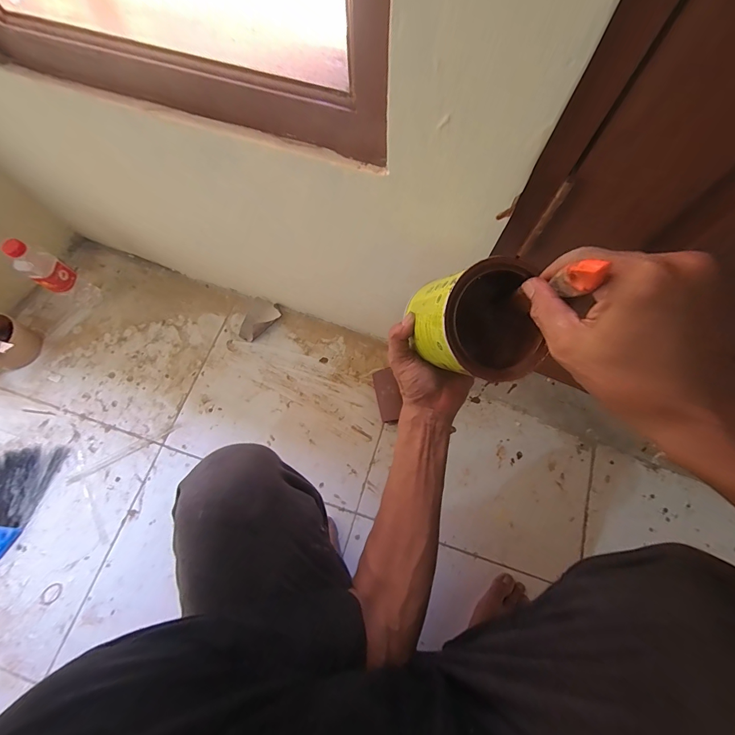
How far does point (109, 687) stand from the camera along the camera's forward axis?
7.92 inches

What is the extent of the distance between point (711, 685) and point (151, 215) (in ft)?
3.390

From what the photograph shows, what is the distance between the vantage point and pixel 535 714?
332 millimetres

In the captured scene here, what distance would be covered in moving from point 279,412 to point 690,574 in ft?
2.030

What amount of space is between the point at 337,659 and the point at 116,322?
789 mm

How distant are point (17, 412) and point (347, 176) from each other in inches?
31.32

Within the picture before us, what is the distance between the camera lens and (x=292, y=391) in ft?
2.376

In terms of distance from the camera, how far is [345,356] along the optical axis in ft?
2.465

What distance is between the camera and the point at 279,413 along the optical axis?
0.708 metres

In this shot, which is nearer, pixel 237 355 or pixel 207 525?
pixel 207 525

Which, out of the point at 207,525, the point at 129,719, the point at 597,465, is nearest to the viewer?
the point at 129,719

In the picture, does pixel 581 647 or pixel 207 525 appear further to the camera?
pixel 581 647

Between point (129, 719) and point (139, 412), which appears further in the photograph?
point (139, 412)

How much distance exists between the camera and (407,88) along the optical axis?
0.892 feet

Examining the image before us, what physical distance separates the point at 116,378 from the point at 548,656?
837 millimetres

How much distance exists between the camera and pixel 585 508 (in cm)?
64.7

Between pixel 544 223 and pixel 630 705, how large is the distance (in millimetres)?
450

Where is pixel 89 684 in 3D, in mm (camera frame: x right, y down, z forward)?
(-159, 182, 201)

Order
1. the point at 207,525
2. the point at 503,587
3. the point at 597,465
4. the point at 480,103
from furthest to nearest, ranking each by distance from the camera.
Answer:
the point at 597,465, the point at 503,587, the point at 207,525, the point at 480,103

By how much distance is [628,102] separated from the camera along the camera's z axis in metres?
0.258

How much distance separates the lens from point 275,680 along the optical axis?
246 mm

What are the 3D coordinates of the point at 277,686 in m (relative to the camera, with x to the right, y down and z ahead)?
(-0.062, 0.222, 0.244)

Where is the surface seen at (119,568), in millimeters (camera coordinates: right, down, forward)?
(-436, 353, 617)
